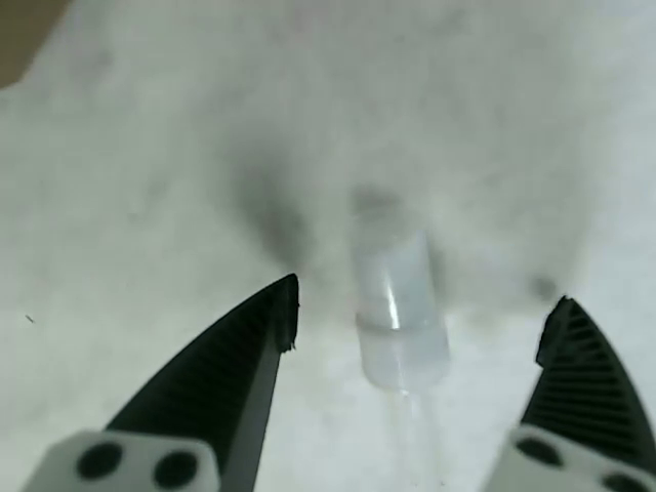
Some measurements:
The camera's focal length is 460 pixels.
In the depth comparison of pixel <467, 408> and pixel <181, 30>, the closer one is pixel <181, 30>.
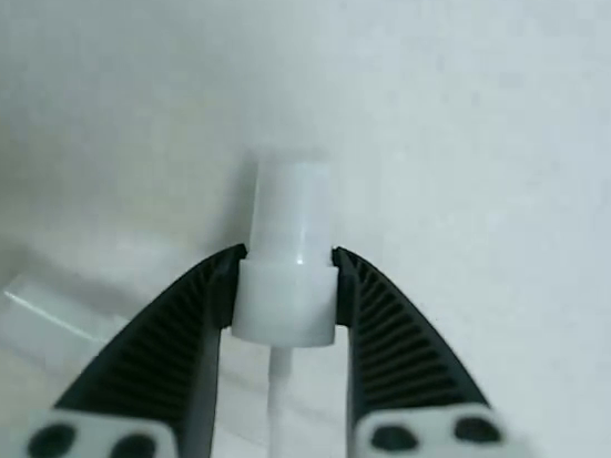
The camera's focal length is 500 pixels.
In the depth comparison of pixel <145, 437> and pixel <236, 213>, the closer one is pixel <145, 437>.
